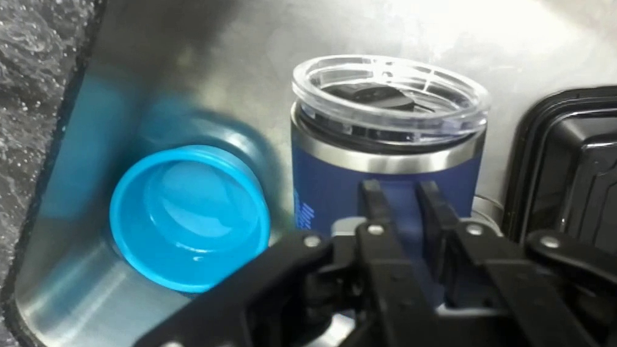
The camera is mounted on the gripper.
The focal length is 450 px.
more remote of the light blue bowl seen at (190, 219) and the sink seen at (260, 14) = light blue bowl
the dark counter seen at (3, 88) / the spot at (164, 91) distance (centimetres) = 14.0
the spot at (593, 138) z-depth (centimetres) = 28.3
nearer of the dark blue cup seen at (352, 174) and the dark counter seen at (3, 88) = dark blue cup
viewer distance to the spot at (164, 91) (centimetres) = 34.6
